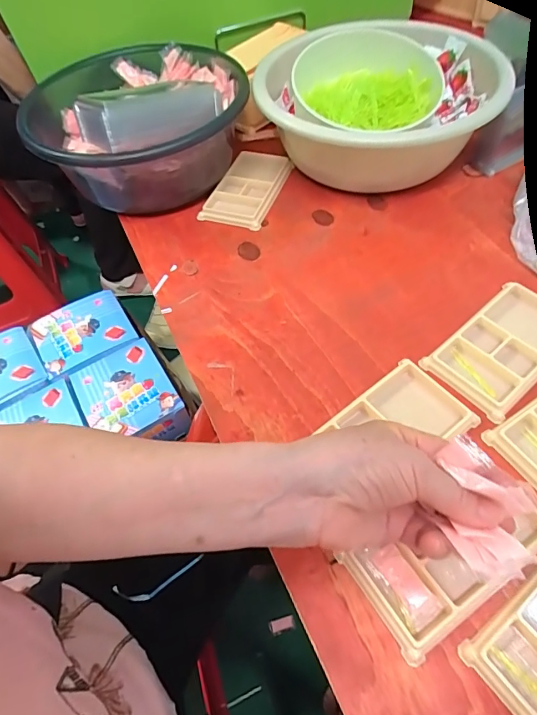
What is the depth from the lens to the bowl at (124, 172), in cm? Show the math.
Edge pixels: (17, 108), (243, 108)
True size across the line of sight ≈ 28.2 cm
Size in the image = 243 − 17 = 226 px
Focal length ≈ 430 px
Distance = focal length × true size / size in the image = 430 × 28.2 / 226 = 53.7 cm
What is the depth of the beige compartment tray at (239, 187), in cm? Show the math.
Edge pixels: (197, 219), (291, 163)
True size across the line of sight ≈ 13.7 cm
Size in the image = √((291 − 197)² + (219 − 163)²) = 109 px
Distance = focal length × true size / size in the image = 430 × 13.7 / 109 = 54.0 cm
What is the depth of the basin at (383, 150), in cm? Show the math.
Edge pixels: (256, 105), (516, 78)
True size across the line of sight ≈ 31.8 cm
Size in the image = √((516 − 256)² + (105 − 78)²) = 261 px
Distance = focal length × true size / size in the image = 430 × 31.8 / 261 = 52.4 cm
